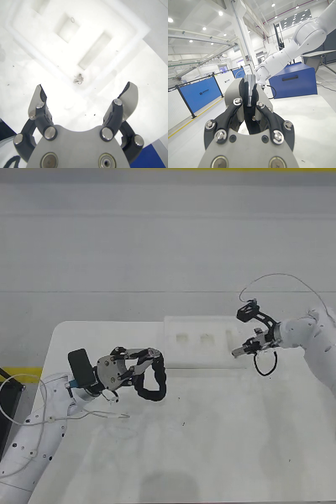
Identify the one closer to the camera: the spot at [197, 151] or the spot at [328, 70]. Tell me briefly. The spot at [197, 151], I think.
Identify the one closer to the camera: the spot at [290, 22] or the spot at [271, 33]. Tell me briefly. The spot at [290, 22], I think.
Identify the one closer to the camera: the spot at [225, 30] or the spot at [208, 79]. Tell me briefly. The spot at [208, 79], I think.
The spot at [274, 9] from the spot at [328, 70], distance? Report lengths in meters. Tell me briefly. Around 6.04 m, point to point.
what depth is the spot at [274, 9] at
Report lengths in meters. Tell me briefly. About 5.60 m.
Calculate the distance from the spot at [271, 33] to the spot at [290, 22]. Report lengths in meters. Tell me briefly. roughly 1.82 m
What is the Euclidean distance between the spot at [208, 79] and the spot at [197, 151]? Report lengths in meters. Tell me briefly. The distance is about 2.68 m.
